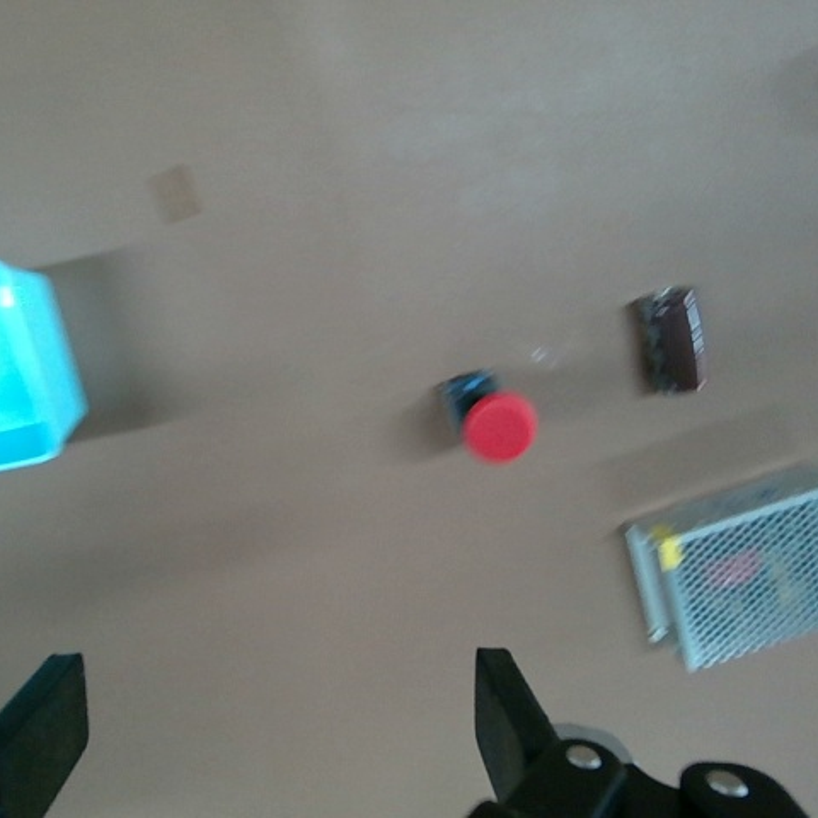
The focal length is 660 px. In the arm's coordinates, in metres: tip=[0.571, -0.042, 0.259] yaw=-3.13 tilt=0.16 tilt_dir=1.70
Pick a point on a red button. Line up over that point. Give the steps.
Red button: pixel (500, 425)
Spot straight below the gripper: (301, 412)
Offset right in the picture ≈ 0.106 m
Offset up in the picture ≈ 0.009 m
Picture right, in the arm's axes = (cos(yaw), sin(yaw)) = (cos(-3.13), sin(-3.13)) = (-1.000, -0.012)
Picture up, in the arm's axes = (-sin(yaw), cos(yaw)) = (0.012, -1.000)
Move = offset right × picture right + offset up × picture up = 0.106 × (-1.000, -0.012) + 0.009 × (0.012, -1.000) = (-0.106, -0.010) m
Goal = tip + move = (0.571, -0.042) + (-0.106, -0.010) = (0.465, -0.052) m
Length of the move = √((-0.106)² + (-0.010)²) = 0.106 m
Already lined up (within 0.02 m)? 0.106 ≥ 0.02, so no
